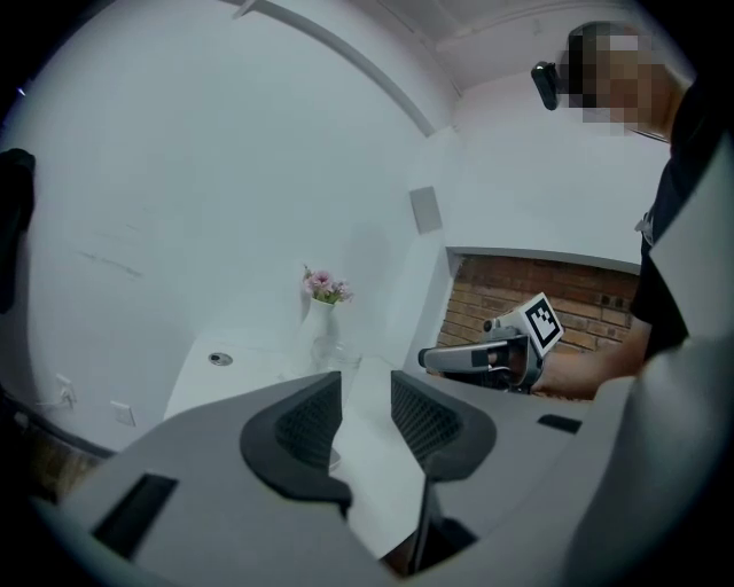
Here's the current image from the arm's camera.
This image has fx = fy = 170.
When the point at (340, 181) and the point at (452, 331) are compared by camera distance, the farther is the point at (452, 331).
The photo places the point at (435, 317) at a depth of 0.838 meters.
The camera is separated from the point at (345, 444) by 0.276 meters.
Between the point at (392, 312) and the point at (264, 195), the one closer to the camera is the point at (264, 195).
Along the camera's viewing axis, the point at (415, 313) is 0.776 meters out.
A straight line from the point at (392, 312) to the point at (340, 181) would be 0.620 meters long.
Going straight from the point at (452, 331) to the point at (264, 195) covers 0.963 meters.
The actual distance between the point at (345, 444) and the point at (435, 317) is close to 0.704 meters.
